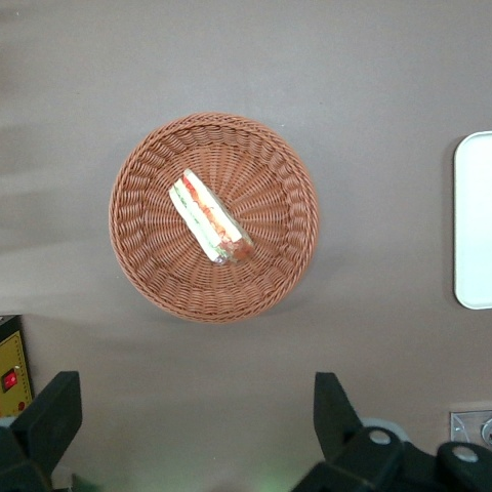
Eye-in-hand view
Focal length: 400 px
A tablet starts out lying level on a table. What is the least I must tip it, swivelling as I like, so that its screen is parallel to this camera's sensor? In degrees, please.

10

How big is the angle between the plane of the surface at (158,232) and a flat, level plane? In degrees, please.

1

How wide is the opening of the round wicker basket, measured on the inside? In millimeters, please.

274

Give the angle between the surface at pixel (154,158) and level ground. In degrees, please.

54

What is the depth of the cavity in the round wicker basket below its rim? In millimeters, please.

43

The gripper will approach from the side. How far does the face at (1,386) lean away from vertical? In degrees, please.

1

